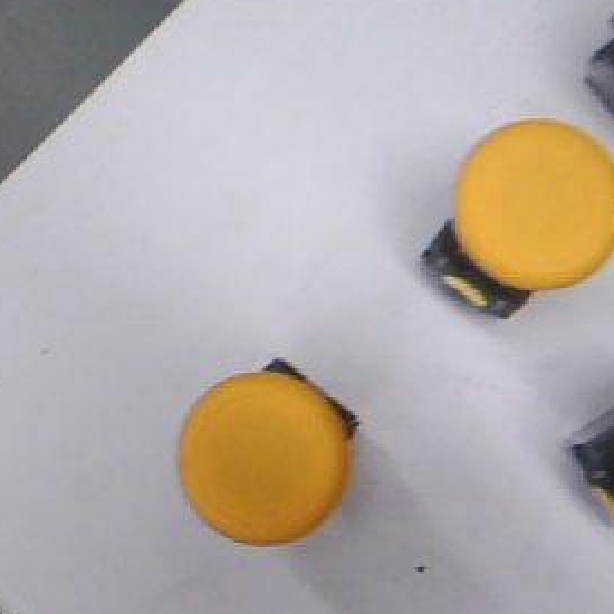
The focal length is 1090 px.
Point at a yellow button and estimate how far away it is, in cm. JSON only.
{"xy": [541, 204], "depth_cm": 24.1}
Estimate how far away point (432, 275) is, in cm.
31.6
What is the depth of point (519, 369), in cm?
31.3
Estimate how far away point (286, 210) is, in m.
0.32
